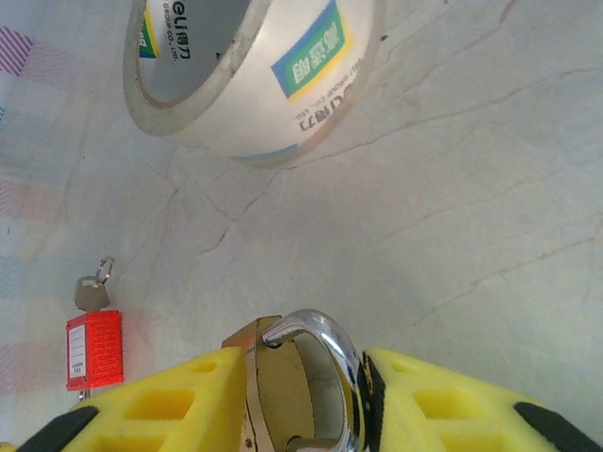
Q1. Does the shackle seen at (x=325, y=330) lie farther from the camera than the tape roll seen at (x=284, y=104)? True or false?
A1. false

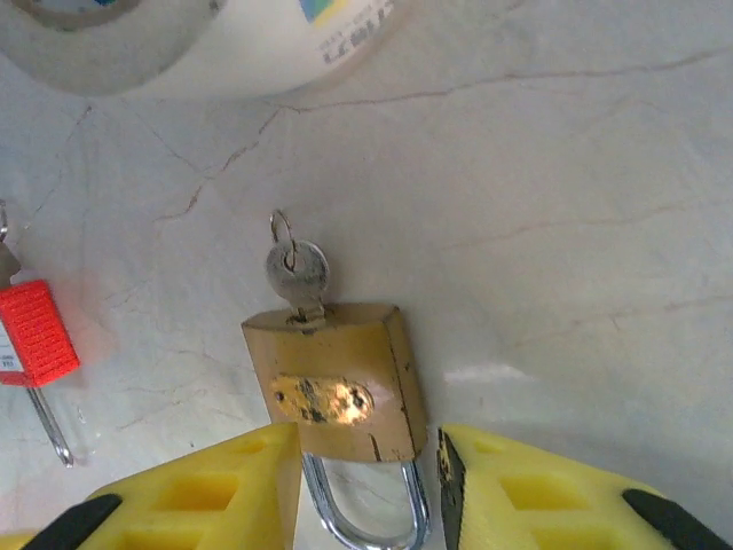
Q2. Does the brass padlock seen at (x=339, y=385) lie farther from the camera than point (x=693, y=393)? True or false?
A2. true

